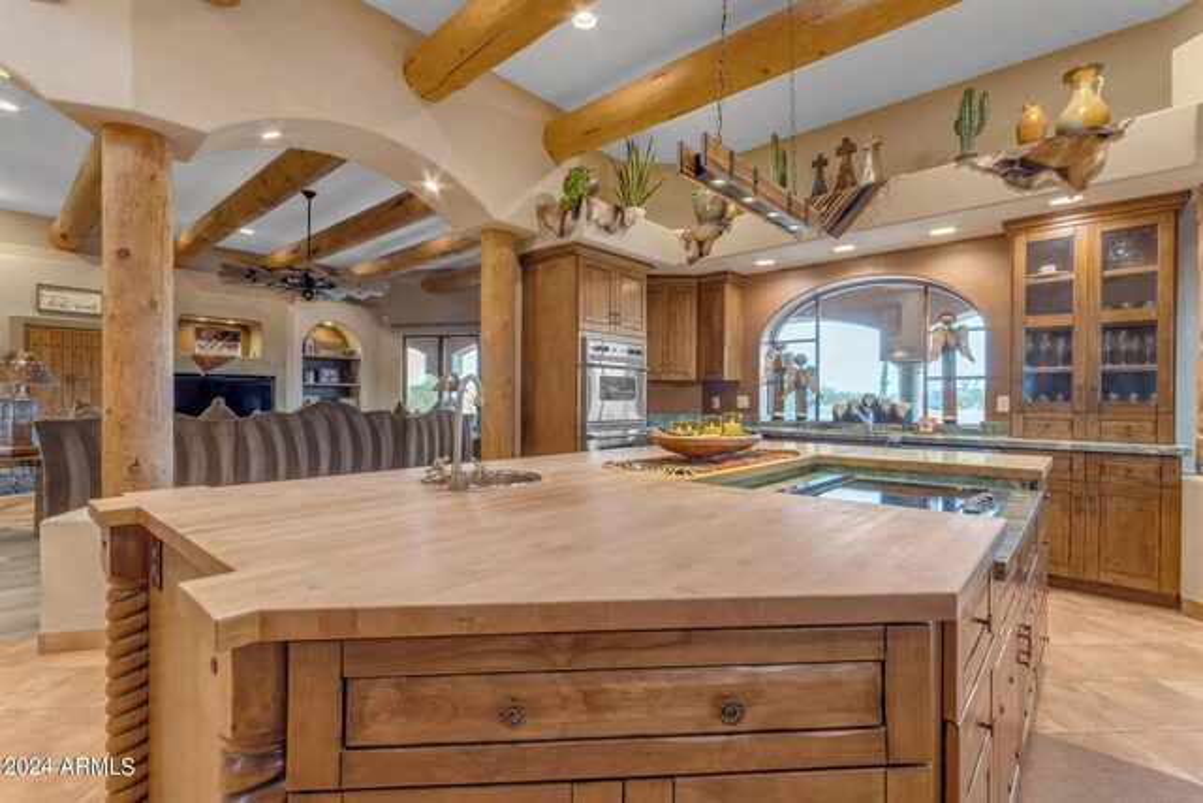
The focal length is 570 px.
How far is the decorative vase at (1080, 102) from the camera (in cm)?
310.5
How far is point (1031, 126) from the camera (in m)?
3.316
